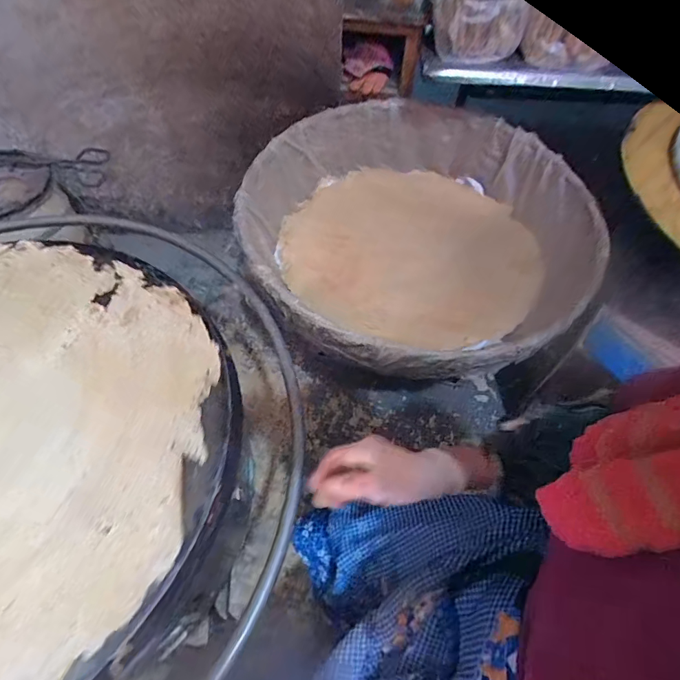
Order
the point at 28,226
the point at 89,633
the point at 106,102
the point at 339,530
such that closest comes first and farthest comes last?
the point at 89,633 → the point at 339,530 → the point at 28,226 → the point at 106,102

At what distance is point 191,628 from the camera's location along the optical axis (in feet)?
2.156

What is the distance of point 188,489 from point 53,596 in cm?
15.8

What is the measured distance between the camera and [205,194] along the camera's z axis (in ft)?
4.438

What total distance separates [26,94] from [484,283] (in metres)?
1.293

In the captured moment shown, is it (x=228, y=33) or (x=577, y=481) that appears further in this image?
(x=228, y=33)

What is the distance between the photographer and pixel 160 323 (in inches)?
23.28

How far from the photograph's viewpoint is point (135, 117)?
1150 millimetres

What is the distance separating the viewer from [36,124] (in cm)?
117.0

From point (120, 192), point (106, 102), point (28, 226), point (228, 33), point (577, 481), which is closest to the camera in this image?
point (577, 481)

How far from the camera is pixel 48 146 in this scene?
122.5 cm

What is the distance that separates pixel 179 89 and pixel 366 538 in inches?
45.50

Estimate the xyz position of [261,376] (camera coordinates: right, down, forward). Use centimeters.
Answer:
(-21.8, 10.1, 115.3)

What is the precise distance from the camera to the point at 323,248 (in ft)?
3.323

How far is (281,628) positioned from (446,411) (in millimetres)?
628

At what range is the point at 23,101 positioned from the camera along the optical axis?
1123mm

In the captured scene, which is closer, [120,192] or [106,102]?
[106,102]

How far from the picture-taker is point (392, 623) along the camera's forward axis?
48.8cm

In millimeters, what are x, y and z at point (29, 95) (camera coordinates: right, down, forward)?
(-831, -656, 1108)

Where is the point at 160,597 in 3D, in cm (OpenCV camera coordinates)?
(-18.8, 26.9, 43.3)

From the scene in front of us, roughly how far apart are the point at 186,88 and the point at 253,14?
26.1 centimetres

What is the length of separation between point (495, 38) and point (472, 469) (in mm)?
831

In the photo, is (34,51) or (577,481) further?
(34,51)
